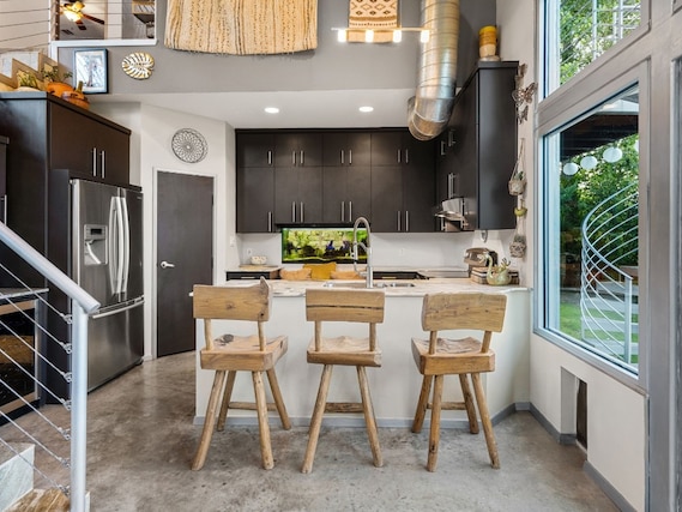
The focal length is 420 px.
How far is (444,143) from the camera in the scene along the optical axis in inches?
184

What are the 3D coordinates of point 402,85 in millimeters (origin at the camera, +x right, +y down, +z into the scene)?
(580, -1605, 3949)

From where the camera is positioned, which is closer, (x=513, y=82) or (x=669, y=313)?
(x=669, y=313)

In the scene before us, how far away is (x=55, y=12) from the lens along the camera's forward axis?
4.16 metres

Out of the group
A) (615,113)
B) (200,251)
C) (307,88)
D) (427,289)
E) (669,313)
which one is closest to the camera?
(669,313)

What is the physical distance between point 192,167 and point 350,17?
7.83ft

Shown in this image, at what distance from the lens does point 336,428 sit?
2796mm

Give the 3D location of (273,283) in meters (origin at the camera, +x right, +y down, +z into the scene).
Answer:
(-0.54, 0.22, 3.44)

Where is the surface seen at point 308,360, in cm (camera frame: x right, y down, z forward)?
(-18, 58, 236)

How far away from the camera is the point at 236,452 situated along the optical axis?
2.51m

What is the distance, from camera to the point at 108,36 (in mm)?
4706

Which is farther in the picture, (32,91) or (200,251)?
(200,251)

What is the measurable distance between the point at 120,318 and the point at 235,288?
238cm

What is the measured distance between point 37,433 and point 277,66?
347cm

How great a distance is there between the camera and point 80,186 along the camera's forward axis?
3.46m

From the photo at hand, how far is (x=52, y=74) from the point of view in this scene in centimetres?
387

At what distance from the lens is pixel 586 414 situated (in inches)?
94.6

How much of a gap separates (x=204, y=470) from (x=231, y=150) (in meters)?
4.02

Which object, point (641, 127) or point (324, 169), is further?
point (324, 169)

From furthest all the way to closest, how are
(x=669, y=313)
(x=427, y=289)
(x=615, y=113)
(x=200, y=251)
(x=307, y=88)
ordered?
(x=200, y=251)
(x=307, y=88)
(x=427, y=289)
(x=615, y=113)
(x=669, y=313)

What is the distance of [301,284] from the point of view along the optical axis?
11.0 ft

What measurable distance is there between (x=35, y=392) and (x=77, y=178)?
5.54 ft

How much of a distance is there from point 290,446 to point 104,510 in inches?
38.3
